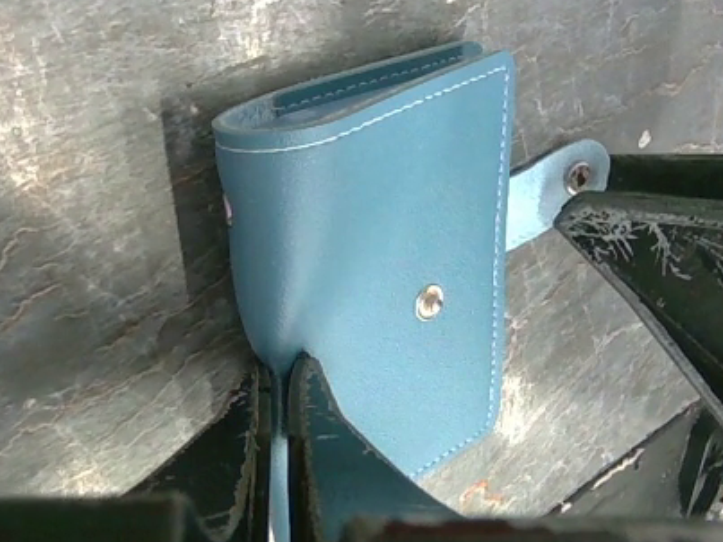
> Work out how far the spot at (x=31, y=288) is from the camera's viewpoint. Use centimeters.
11.4 cm.
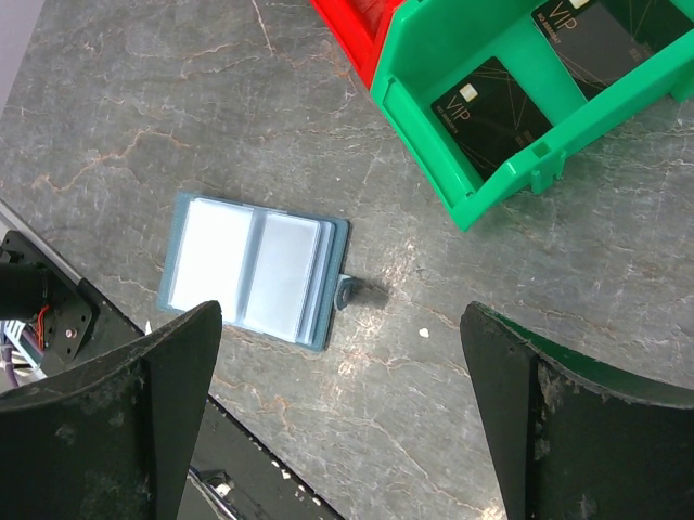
> Work out how far the spot at (x=177, y=378) is from the camera's viewpoint. Use centimeters.
11.1 cm.
